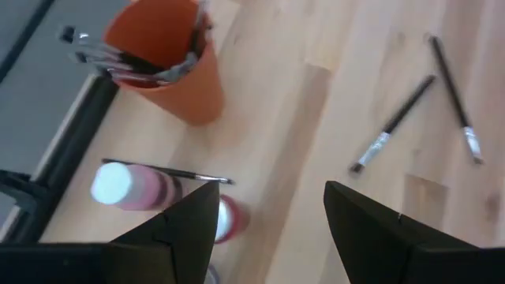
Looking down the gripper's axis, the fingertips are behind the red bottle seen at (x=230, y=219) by 37 mm.
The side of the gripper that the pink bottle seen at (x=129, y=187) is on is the left.
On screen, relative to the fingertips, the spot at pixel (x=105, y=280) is lower.
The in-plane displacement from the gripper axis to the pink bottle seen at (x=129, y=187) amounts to 88 mm left and 25 mm down.
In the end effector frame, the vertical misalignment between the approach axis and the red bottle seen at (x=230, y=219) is 43 mm down.
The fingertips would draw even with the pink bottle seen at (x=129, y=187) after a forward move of 44 mm.
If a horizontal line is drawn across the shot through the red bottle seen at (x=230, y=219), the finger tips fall above it.
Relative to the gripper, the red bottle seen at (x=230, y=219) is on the left.
